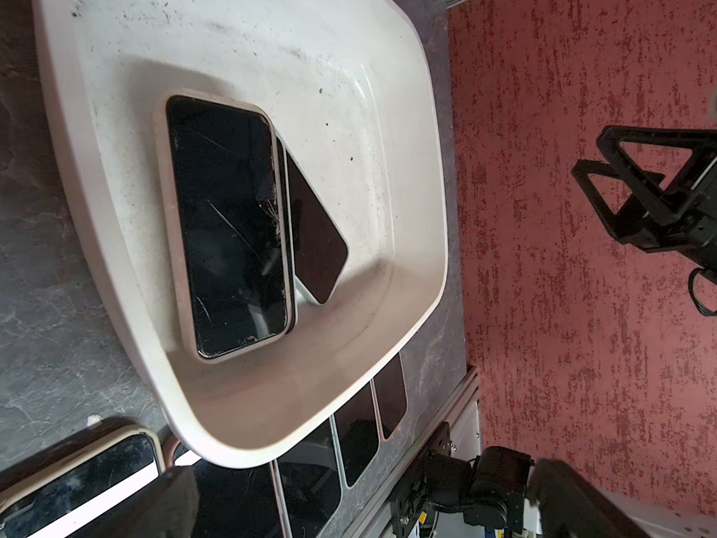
Determine whether the gripper is lined up with the pink-cased phone at pixel (227,226) to a tolerance of 5 centimeters. True or false?

False.

Is the pink-cased phone at pixel (227,226) beyond where the jaws end up after a 6.7 centimeters advance along their pointing direction? True or false?

True.

